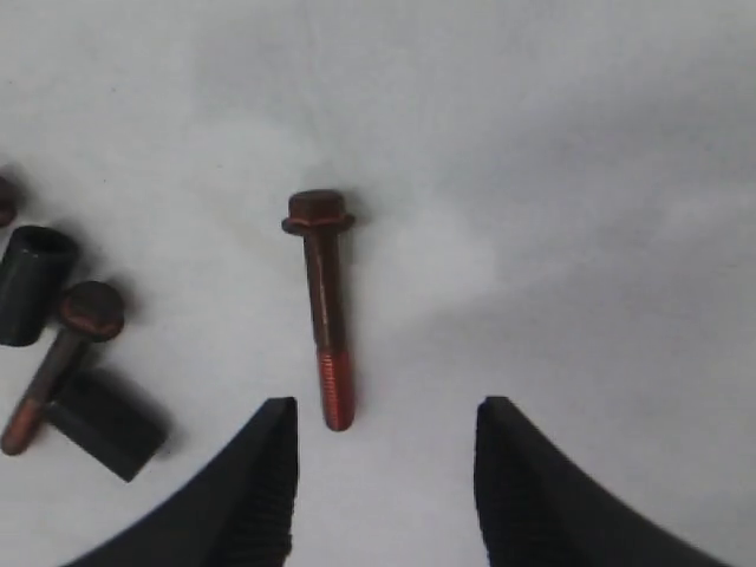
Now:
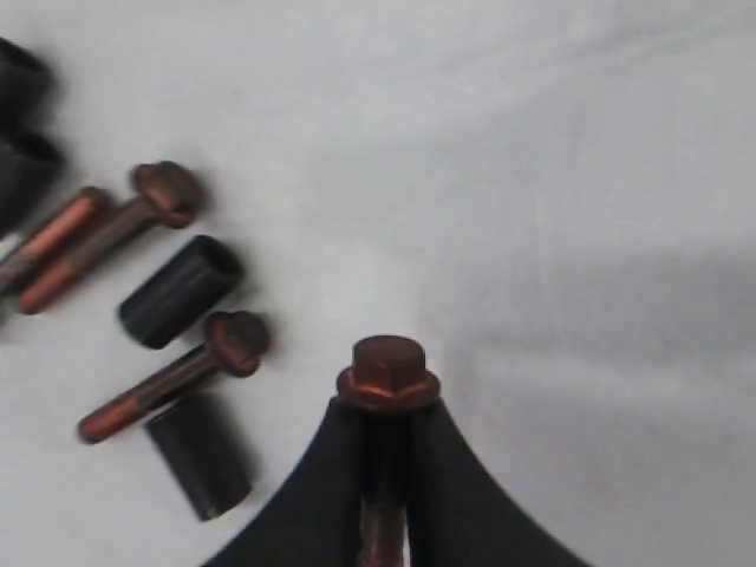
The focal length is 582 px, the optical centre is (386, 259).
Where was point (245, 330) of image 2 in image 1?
[91, 298]
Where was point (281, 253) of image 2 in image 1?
[104, 218]
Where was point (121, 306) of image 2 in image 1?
out of view
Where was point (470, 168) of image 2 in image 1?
[233, 78]
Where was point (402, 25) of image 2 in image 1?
out of view
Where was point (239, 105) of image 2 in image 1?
[7, 95]
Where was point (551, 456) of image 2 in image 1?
[404, 309]
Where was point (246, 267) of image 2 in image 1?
[79, 240]
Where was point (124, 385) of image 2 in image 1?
[22, 390]
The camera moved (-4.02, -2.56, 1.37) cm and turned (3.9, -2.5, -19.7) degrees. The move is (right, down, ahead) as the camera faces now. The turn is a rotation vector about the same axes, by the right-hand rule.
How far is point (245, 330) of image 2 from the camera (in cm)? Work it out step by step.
Same point in image 1: (91, 298)
Lens distortion: small
Without the rotation = (91, 298) rotated by (-3.9, 2.5, 19.7) degrees = (119, 240)
Shift in x = 119 - 245 = -126 px
Pixels from centre = 119 - 386 = -267 px
Depth = (focal length × move right - pixels from centre × move ahead) / shift = (582 × (-4.02) - (-267) × 1.37) / (-126) = (-2339.64 - (-365.79)) / (-126) = -1973.85 / (-126) = 15.7 cm
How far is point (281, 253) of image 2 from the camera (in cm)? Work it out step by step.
Same point in image 1: (104, 218)
Lens distortion: small
Without the rotation = (104, 218) rotated by (-3.9, 2.5, 19.7) degrees = (159, 171)
Shift in x = 159 - 281 = -122 px
Pixels from centre = 159 - 386 = -227 px
Depth = (focal length × move right - pixels from centre × move ahead) / shift = (582 × (-4.02) - (-227) × 1.37) / (-122) = (-2339.64 - (-310.99)) / (-122) = -2028.65 / (-122) = 16.6 cm
